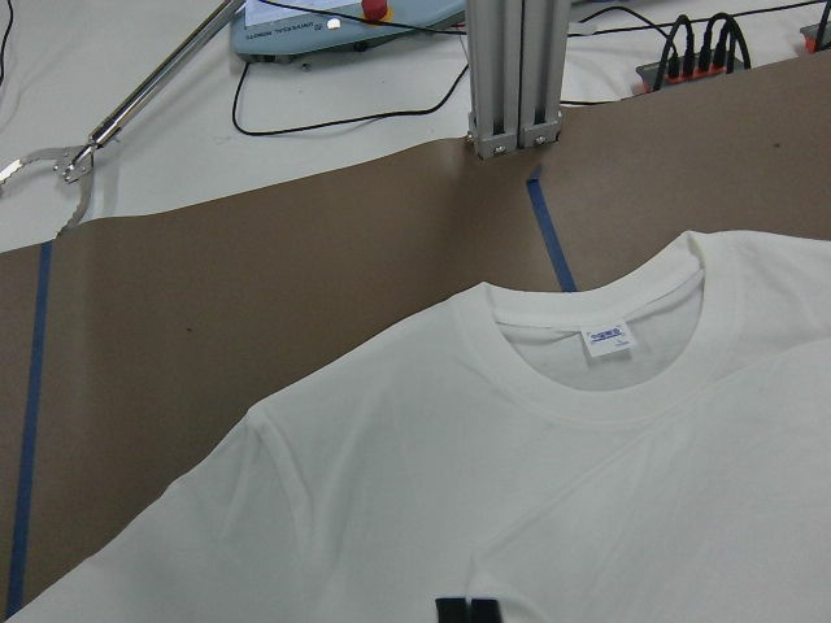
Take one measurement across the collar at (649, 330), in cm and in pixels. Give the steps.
True span: about 17.4 cm
Edge pixels: (484, 371), (739, 308)
Span in the image = sqrt((739 - 484)^2 + (371 - 308)^2) = 263 px
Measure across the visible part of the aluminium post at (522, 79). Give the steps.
True span: about 6.6 cm
Edge pixels: (470, 79), (562, 79)
Span in the image = 562 - 470 = 92 px
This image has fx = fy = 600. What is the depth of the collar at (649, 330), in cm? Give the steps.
Distance = focal length * true span / span in the image = 600 * 17.4 / 263 = 39.7 cm
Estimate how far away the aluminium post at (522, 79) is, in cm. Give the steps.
Distance = focal length * true span / span in the image = 600 * 6.6 / 92 = 43.0 cm
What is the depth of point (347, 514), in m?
0.37
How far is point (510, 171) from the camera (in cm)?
47.2
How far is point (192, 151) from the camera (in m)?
0.67
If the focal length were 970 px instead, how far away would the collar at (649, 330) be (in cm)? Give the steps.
Distance = focal length * true span / span in the image = 970 * 17.4 / 263 = 64.2 cm
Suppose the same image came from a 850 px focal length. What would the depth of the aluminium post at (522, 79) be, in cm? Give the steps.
Distance = focal length * true span / span in the image = 850 * 6.6 / 92 = 61.0 cm
